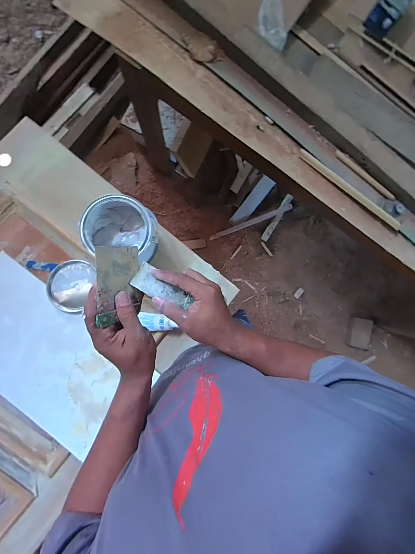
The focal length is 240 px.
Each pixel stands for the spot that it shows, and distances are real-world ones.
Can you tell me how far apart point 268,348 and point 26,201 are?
0.717 m

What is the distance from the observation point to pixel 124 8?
0.694m

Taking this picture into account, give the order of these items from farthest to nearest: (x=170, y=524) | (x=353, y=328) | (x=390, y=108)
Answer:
(x=353, y=328)
(x=390, y=108)
(x=170, y=524)

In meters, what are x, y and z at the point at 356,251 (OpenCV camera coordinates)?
(0.931, -0.158, 1.525)

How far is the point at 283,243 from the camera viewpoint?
1.561m

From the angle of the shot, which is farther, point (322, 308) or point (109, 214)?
point (322, 308)

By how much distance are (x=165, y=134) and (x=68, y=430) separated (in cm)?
132.1

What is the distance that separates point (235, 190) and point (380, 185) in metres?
0.894

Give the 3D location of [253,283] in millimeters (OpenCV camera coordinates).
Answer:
(296, 41, 1561)

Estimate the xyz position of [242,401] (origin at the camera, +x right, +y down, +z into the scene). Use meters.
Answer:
(0.044, 0.155, 0.306)

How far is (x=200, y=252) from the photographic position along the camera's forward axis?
5.009 ft

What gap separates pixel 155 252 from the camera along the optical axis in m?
0.665

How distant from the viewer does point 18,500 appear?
63.1cm

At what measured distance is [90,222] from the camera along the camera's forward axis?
55.4 centimetres

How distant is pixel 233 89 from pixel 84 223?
579mm

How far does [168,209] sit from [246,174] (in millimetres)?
520

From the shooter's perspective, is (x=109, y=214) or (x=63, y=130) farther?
(x=63, y=130)

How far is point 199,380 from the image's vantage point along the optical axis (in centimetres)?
37.9

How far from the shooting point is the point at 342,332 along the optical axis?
1599 mm

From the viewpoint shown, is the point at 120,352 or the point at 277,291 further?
the point at 277,291

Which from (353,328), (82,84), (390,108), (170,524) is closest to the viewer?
(170,524)

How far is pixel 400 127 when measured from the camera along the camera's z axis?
806 millimetres

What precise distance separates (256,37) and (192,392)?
0.849 metres
